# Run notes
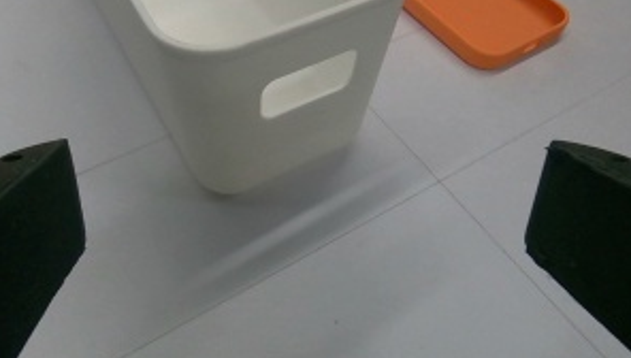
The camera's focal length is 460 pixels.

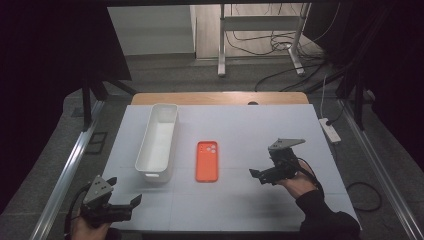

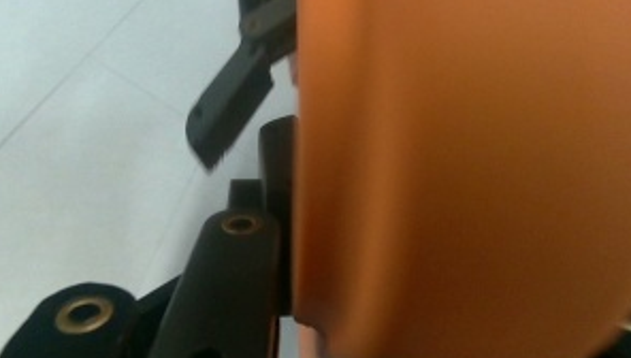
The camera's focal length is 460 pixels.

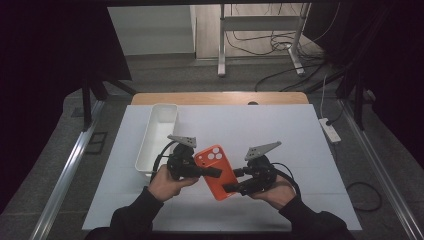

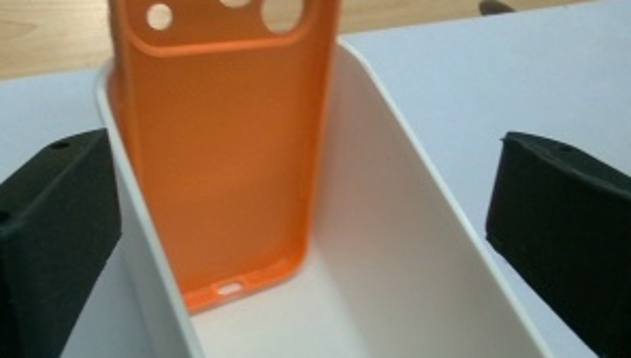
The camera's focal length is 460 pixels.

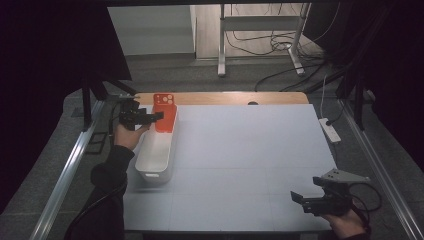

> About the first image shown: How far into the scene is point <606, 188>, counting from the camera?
75 millimetres
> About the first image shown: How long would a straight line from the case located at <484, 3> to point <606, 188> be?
269 millimetres
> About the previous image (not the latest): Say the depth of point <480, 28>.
400 millimetres
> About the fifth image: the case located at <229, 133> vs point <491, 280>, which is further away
the case located at <229, 133>
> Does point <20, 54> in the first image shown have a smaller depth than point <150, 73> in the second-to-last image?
no
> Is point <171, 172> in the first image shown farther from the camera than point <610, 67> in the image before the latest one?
no
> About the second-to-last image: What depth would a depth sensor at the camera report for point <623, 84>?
425 millimetres
